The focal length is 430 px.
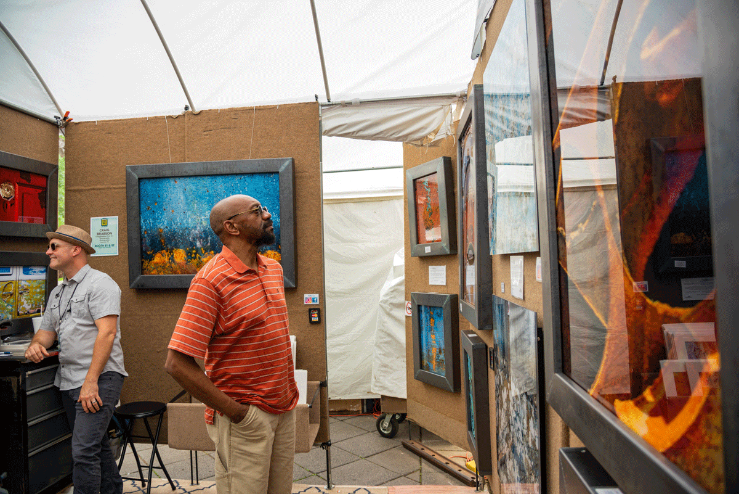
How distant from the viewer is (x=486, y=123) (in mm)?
1706

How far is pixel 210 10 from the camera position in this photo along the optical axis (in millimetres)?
3047

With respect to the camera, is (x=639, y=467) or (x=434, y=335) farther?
(x=434, y=335)

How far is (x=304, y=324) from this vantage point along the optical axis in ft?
11.1

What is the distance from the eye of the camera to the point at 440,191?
3.22 meters

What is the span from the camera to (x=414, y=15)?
2.88 meters

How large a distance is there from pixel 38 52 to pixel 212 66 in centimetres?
132

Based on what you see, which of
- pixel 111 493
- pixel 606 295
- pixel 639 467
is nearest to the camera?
pixel 639 467

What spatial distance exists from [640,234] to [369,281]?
15.1 ft

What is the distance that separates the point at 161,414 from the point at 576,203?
131 inches

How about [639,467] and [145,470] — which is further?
[145,470]

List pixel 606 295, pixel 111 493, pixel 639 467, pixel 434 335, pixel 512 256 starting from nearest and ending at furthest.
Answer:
pixel 639 467
pixel 606 295
pixel 512 256
pixel 111 493
pixel 434 335

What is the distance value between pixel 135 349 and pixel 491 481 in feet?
9.54

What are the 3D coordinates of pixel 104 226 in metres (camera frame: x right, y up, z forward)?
(-2.22, 0.17, 3.59)

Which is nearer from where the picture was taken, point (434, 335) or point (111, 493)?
point (111, 493)

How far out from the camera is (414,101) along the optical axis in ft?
10.7

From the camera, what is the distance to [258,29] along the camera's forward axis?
123 inches

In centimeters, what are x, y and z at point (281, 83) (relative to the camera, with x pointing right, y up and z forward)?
(-69, 128, 337)

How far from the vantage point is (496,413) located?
179 centimetres

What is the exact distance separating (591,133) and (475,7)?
246 cm

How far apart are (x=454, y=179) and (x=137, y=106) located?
2.68 m

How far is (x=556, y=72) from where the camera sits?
2.77 ft

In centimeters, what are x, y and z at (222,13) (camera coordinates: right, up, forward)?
(-105, 166, 306)
